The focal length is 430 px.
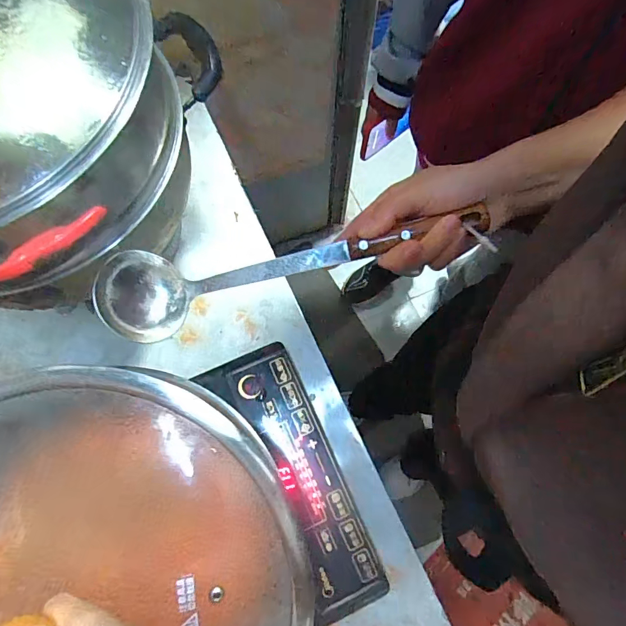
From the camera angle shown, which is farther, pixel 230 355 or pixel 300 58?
pixel 300 58

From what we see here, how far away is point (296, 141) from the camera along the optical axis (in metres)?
0.923

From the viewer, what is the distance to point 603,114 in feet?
0.982

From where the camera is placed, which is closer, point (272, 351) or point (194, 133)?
point (272, 351)

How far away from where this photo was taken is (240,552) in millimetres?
422

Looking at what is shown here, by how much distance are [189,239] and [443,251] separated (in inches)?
15.29

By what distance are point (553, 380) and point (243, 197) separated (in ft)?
1.628

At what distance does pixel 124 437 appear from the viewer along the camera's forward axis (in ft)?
1.461

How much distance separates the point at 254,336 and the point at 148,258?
0.237 m

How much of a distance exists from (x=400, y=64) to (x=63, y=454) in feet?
2.032

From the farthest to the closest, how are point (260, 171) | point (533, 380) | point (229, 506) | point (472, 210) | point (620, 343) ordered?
point (260, 171) → point (229, 506) → point (472, 210) → point (533, 380) → point (620, 343)

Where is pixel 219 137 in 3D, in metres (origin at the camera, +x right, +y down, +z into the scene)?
(-0.137, -0.256, 0.622)

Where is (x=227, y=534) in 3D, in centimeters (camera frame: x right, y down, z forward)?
(-8.6, 22.4, 43.1)

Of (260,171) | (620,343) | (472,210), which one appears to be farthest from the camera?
(260,171)

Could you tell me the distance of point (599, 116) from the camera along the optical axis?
0.988 feet

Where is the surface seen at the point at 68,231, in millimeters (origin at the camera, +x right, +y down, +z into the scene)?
(-145, -49, 254)

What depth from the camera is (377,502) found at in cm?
51.2

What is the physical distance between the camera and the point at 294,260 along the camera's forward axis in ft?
1.067

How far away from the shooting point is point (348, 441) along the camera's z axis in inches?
20.96

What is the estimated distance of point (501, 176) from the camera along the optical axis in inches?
11.75

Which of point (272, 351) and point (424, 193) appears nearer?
point (424, 193)

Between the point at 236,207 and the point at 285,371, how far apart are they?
25.1cm

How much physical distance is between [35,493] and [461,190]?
0.449 m
